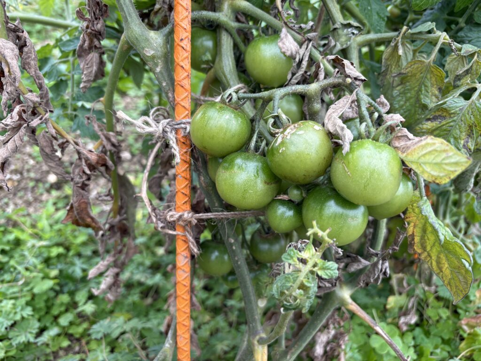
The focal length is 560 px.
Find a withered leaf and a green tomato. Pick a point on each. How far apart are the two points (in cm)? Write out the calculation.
Withered leaf: pixel (29, 61), depth: about 49.6 cm
Green tomato: pixel (367, 173), depth: about 38.9 cm
Gap across the image: about 29.3 cm
Depth gap = 49.6 - 38.9 = 10.7 cm
Distance = sqrt(gap across the image^2 + depth gap^2) = sqrt(29.3^2 + 10.7^2) = 31.2 cm
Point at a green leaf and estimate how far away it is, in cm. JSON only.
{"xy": [438, 247], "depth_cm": 43.6}
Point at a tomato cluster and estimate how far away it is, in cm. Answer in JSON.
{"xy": [294, 167], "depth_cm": 41.0}
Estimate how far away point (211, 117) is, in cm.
43.7
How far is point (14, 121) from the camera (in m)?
0.481
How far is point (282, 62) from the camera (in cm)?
49.9
